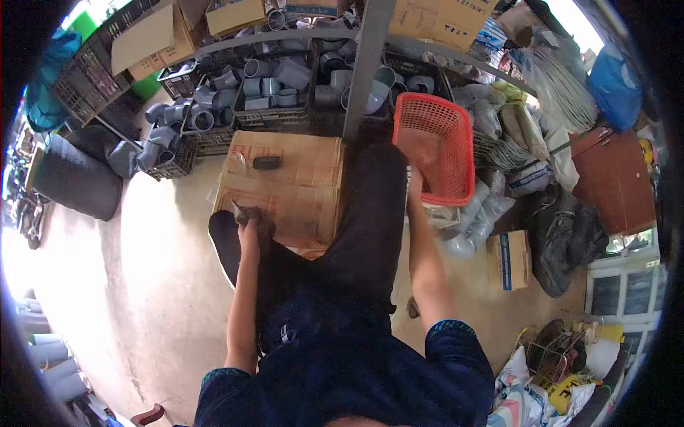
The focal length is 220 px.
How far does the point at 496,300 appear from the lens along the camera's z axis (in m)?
1.01

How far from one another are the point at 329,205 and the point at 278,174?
0.24 meters

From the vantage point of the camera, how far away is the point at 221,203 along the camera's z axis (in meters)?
0.78

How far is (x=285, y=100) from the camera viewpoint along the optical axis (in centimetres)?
89.2

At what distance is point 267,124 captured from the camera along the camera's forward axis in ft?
2.98

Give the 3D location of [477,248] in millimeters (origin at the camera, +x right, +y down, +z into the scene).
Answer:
(770, 187, 1037)

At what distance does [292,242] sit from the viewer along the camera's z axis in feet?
2.58

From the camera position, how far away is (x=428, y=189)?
927mm

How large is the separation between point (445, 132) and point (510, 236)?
0.67 meters

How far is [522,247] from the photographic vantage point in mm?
893

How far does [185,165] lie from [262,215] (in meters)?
0.75

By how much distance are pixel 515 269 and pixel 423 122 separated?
0.91m

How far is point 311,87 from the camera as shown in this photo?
2.913ft

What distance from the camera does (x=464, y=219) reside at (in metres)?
1.03

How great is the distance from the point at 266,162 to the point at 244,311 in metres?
0.61

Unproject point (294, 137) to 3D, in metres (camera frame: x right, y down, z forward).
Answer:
(-0.183, -0.319, 0.856)

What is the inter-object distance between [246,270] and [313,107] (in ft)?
2.44

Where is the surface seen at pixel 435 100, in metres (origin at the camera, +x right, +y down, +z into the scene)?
(0.399, -0.472, 0.762)
